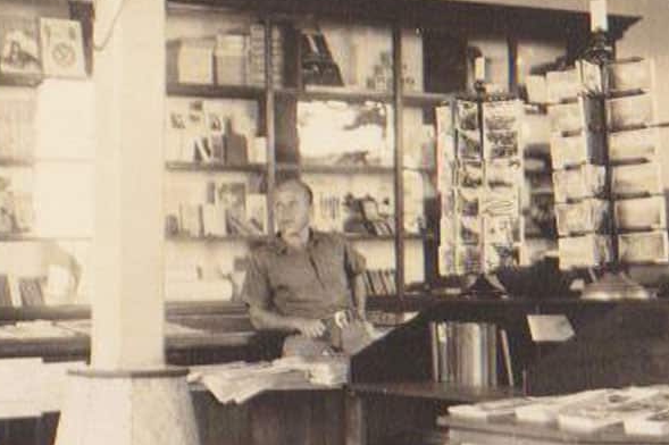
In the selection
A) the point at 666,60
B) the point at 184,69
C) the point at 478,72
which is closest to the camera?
the point at 478,72

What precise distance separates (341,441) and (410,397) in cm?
34

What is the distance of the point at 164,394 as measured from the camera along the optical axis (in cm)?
303

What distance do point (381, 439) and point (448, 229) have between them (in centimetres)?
105

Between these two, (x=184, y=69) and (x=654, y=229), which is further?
(x=184, y=69)

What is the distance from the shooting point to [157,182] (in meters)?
3.17

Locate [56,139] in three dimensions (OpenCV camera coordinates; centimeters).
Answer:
(-143, -43, 740)

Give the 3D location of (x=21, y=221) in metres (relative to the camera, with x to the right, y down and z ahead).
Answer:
(-1.58, 0.00, 7.25)

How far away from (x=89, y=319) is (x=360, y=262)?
1415 mm

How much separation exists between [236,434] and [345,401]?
0.43m

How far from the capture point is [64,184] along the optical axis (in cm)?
742

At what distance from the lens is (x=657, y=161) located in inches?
208

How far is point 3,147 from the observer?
7.24 meters

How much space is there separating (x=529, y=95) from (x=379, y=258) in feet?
4.34

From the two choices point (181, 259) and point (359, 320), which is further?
point (181, 259)

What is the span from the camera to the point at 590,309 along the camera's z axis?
5.09m

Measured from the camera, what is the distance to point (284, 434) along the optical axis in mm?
5458

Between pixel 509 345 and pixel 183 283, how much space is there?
2.97 m

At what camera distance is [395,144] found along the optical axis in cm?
846

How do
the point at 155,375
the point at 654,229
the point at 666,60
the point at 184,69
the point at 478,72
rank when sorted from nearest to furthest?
1. the point at 155,375
2. the point at 654,229
3. the point at 478,72
4. the point at 184,69
5. the point at 666,60

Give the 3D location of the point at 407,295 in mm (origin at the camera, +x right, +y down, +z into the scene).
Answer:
(425, 428, 8472)

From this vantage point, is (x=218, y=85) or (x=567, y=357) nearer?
(x=567, y=357)

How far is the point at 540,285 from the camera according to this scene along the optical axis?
271 inches
